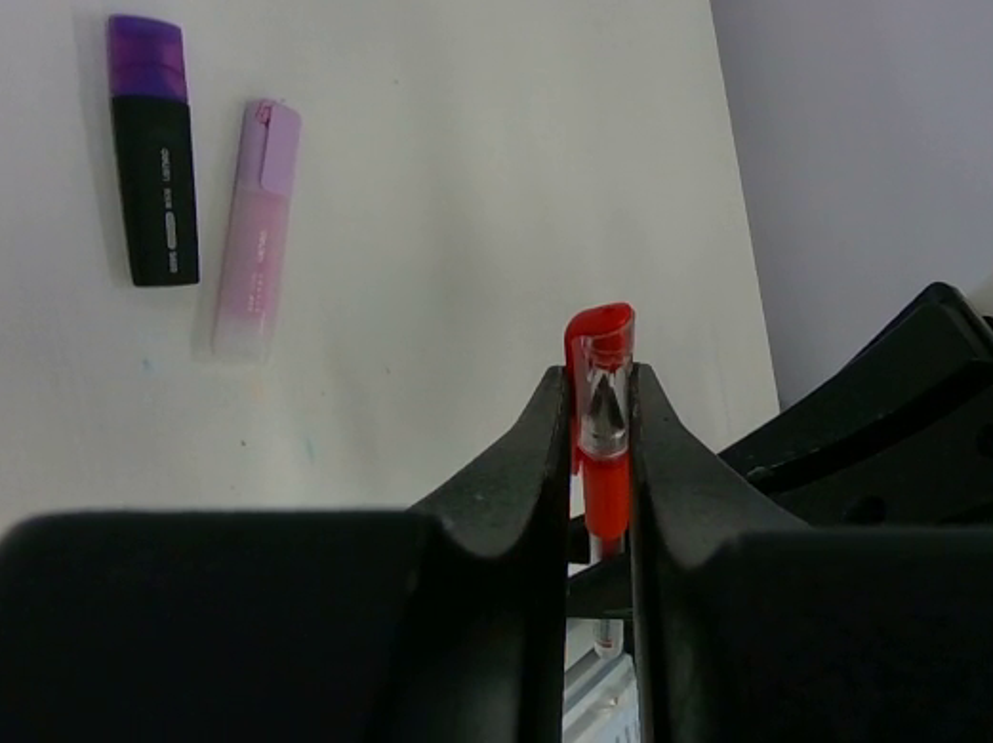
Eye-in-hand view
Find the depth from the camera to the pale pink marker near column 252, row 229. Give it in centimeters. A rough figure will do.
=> 32 cm from the camera.
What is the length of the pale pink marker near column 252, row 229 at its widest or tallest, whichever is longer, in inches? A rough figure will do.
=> That's around 4 in.
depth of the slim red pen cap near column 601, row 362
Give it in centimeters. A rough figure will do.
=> It's 14 cm away.
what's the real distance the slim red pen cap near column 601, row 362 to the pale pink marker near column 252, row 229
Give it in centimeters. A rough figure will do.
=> The distance is about 24 cm.
